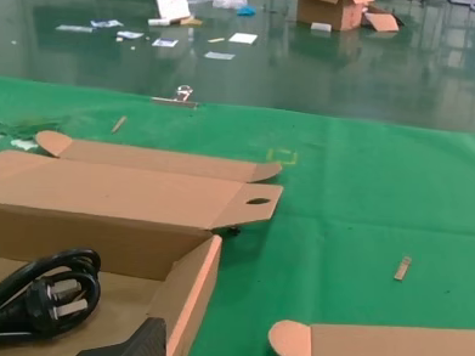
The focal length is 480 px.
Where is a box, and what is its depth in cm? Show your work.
Location: (324, 3)
Endpoints: (298, 1), (362, 8)
Apparent size = sqrt((362 - 298)^2 + (8 - 1)^2) = 64 px
Real size ≈ 57.3 cm
Depth = focal length * real size / apparent size = 480 * 57.3 / 64 = 429.8 cm
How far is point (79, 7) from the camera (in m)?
4.016
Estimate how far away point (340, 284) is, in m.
0.423
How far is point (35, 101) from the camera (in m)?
0.705
